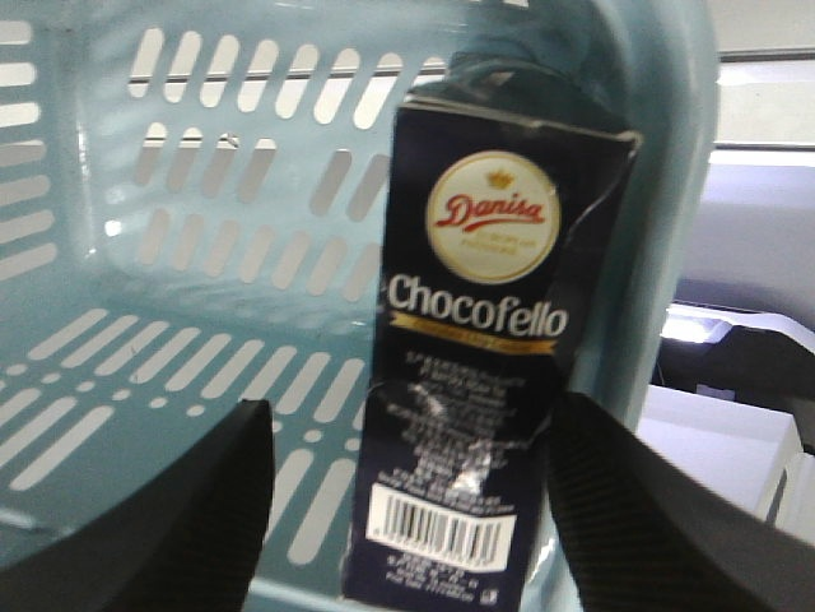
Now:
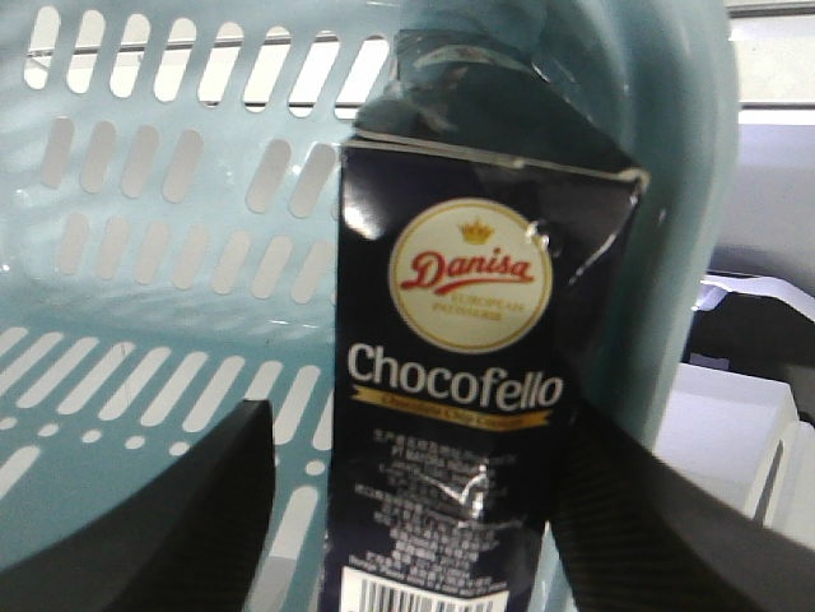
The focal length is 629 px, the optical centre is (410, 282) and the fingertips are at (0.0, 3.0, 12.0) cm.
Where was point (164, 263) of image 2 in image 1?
[232, 258]
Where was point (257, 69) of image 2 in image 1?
[328, 85]
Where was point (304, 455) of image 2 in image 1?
[345, 433]
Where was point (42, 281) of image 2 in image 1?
[123, 269]
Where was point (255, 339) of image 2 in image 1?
[307, 332]
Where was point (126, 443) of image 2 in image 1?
[188, 410]
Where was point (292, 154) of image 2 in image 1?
[352, 163]
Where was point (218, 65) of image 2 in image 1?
[294, 81]
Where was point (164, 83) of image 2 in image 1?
[247, 96]
